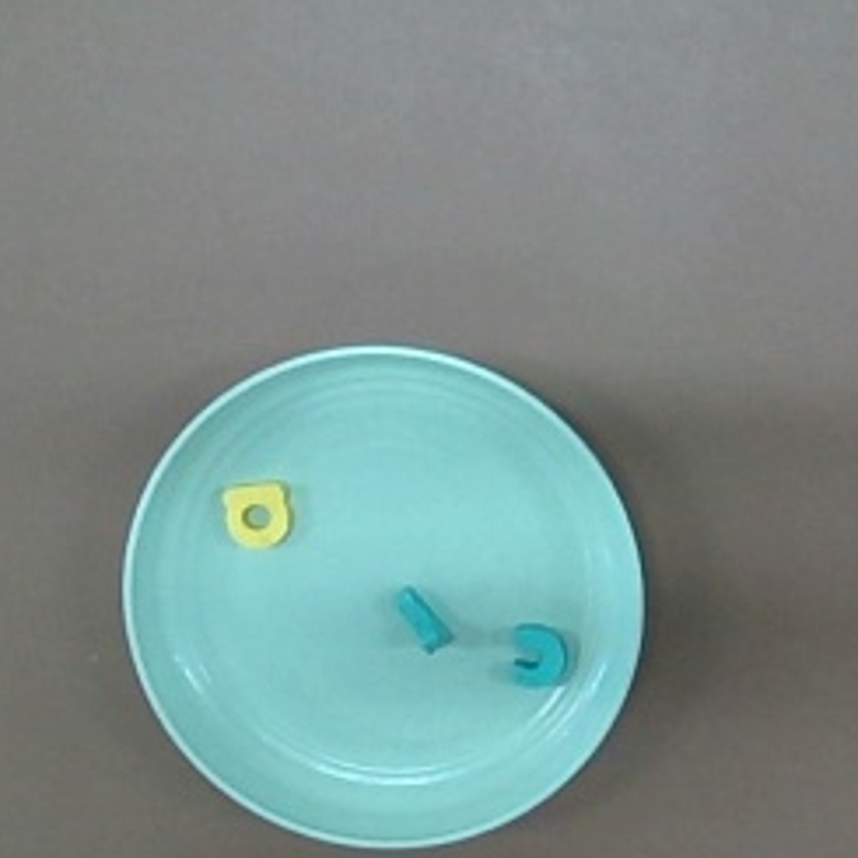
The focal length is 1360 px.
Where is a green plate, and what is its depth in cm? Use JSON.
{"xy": [429, 471], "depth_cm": 52.5}
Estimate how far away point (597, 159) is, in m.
0.513
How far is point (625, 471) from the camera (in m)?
0.531
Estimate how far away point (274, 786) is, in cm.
53.2
